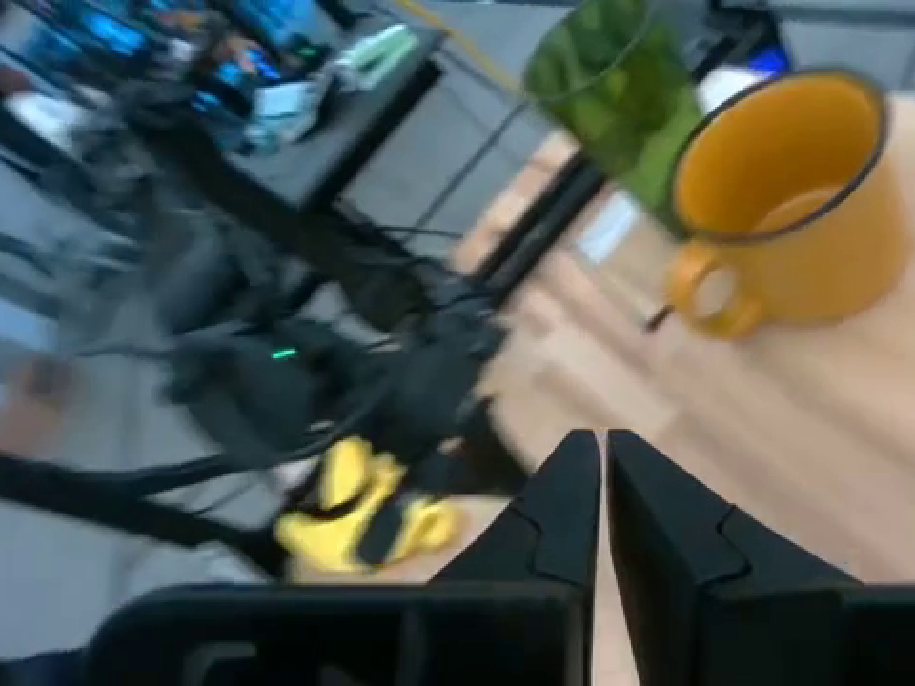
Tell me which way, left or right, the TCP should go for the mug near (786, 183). Right
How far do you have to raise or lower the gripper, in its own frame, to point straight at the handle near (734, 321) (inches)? 2.1 in down
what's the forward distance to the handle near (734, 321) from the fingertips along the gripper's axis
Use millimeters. Roughly 240 mm
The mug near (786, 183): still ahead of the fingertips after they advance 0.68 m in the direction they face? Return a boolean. False
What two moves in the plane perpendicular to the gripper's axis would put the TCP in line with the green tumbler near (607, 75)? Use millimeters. 21 mm right / 76 mm up
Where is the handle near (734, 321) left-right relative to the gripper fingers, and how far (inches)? 3.7 in right
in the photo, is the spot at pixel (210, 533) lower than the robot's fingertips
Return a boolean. True
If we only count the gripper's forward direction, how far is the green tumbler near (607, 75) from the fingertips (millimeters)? Roughly 283 mm
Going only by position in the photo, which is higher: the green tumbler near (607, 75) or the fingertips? The green tumbler near (607, 75)
